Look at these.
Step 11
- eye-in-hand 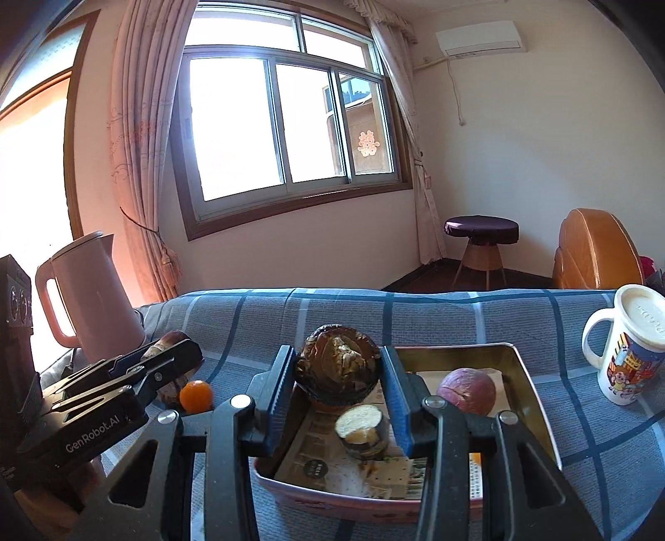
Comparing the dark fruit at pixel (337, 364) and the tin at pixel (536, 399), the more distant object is the tin.
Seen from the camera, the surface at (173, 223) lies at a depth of 0.94 m.
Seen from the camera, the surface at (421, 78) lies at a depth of 1.75 m.
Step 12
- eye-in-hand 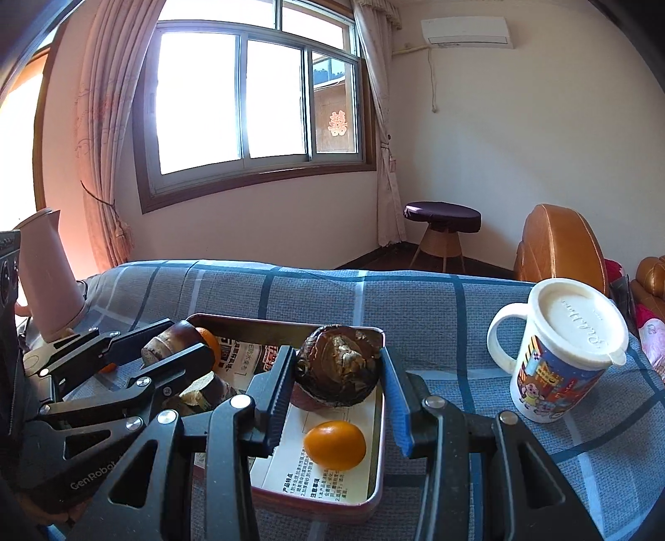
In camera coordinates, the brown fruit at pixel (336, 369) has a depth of 0.10 m.
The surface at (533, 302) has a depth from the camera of 0.15 m.
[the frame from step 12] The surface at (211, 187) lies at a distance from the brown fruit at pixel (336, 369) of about 1.30 m.
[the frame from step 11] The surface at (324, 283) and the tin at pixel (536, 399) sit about 1.50 m from each other.
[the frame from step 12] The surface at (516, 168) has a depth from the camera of 1.53 m.
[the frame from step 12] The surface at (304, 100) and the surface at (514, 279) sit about 2.00 m from each other.
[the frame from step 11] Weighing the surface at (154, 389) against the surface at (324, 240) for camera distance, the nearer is the surface at (154, 389).
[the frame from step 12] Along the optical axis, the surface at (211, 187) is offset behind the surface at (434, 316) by 0.88 m.
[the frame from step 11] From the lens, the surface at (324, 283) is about 1.62 m away.
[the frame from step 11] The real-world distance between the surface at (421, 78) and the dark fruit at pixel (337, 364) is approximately 2.75 m.
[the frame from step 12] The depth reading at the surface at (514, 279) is 1.60 m.
